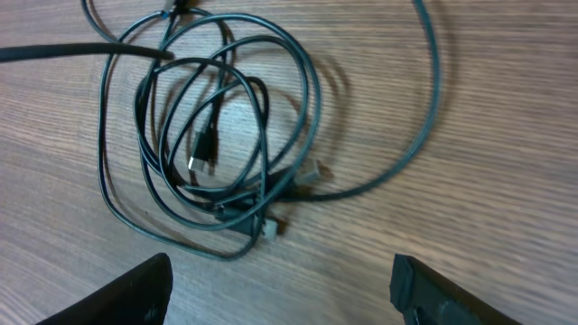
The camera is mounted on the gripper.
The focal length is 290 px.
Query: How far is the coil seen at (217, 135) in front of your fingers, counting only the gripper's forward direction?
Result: 3.8 in
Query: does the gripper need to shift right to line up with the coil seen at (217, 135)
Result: no
